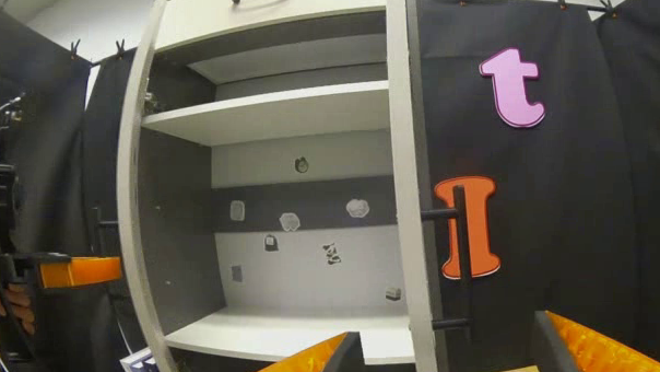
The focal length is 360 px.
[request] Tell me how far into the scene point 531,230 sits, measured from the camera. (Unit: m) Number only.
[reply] 0.342
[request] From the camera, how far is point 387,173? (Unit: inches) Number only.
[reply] 12.7
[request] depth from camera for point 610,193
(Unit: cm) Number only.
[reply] 32.1
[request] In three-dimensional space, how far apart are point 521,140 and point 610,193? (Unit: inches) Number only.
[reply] 5.5
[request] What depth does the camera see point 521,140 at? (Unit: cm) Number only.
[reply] 35.5
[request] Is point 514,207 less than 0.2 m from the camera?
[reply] no
